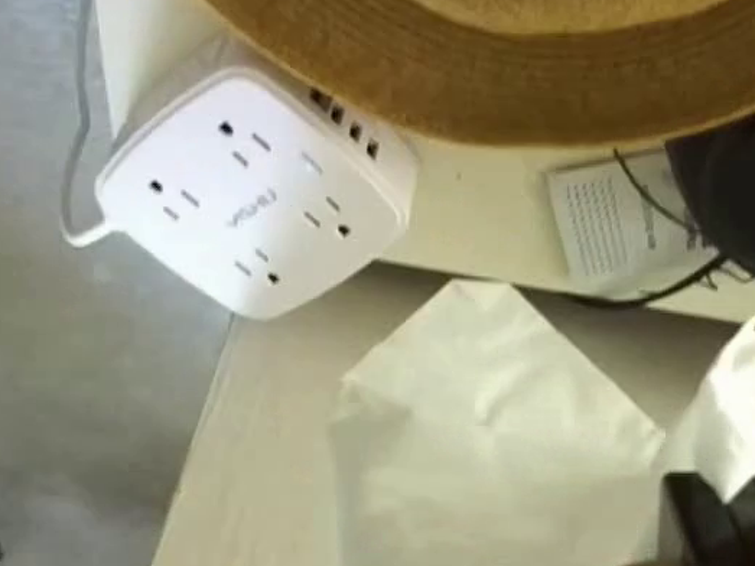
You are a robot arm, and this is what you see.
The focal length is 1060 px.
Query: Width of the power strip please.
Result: 10.6 cm
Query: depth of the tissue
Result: 17.5 cm
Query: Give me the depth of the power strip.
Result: 42.6 cm
